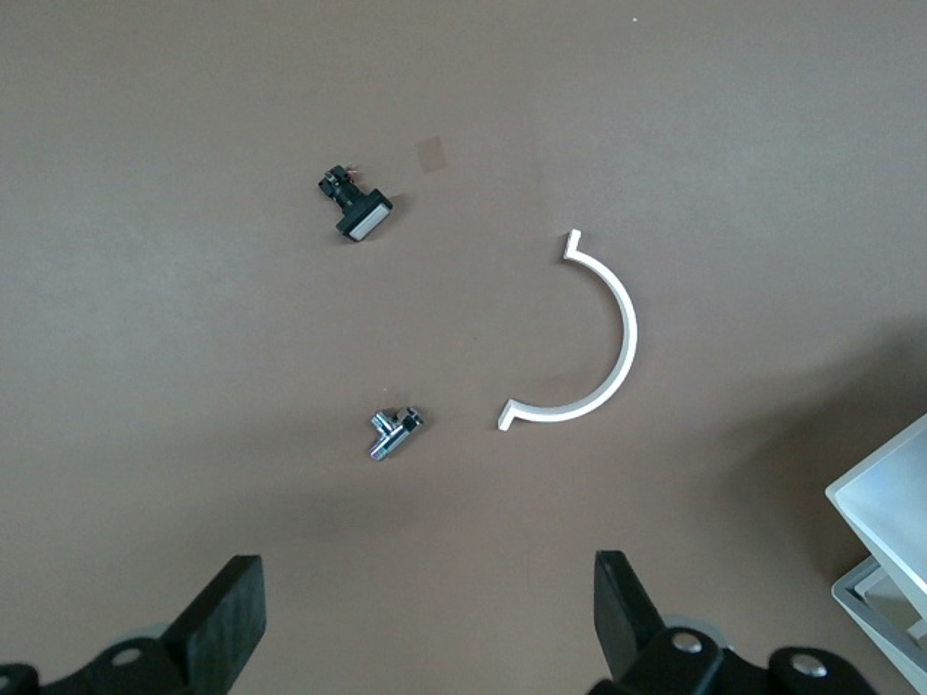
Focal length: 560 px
left or right the curved white strip: Right.
end effector to the small metal fitting at x=394, y=427 axial: 0.360 meters.
the small metal fitting at x=394, y=427 left-right relation to gripper: Left.
the curved white strip camera distance: 0.518 meters.
